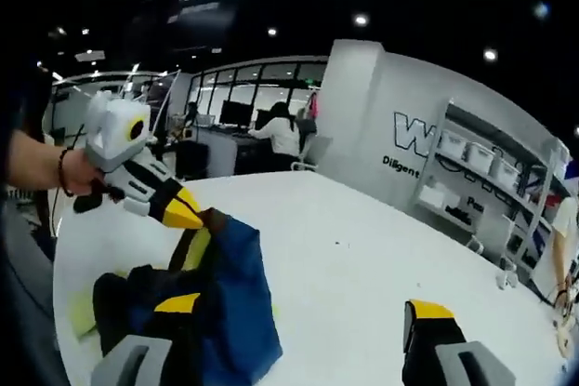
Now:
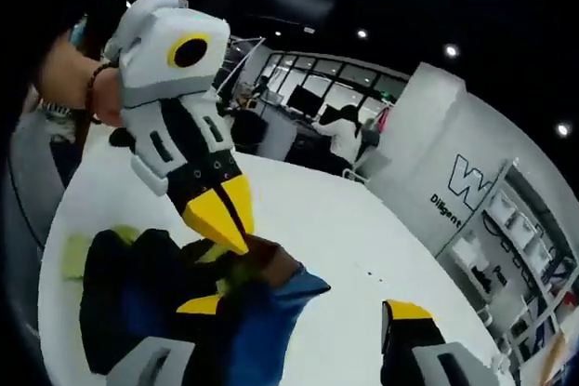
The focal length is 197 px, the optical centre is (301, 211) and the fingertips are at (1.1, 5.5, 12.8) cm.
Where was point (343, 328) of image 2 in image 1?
[328, 296]
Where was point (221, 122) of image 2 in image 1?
[160, 163]
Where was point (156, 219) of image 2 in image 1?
[138, 252]
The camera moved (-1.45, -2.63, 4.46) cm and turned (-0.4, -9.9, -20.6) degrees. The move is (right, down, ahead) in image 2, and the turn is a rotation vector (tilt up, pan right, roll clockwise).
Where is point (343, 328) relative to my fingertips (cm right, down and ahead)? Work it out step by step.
In image 1: (328, 296)
Lens distortion: too large to triangulate
Estimated depth ≈ 25.1 cm
Right of the camera ≈ 6.3 cm
Down from the camera ≈ 17.5 cm
From the fingertips = (right, down, depth) - fingertips = (6.3, 17.5, 25.1) - (1.1, 5.5, 12.8) = (5.2, 12.0, 12.3) cm
Between the fingers? no
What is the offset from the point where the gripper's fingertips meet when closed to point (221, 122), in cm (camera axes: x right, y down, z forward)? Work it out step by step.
In image 1: (160, 163)
Lens distortion: too large to triangulate
Estimated depth ≈ 13.3 cm
Right of the camera ≈ -6.2 cm
Down from the camera ≈ -6.9 cm
From the fingertips = (right, down, depth) - fingertips = (-6.2, -6.9, 13.3) - (1.1, 5.5, 12.8) = (-7.3, -12.4, 0.5) cm
Between the fingers? no
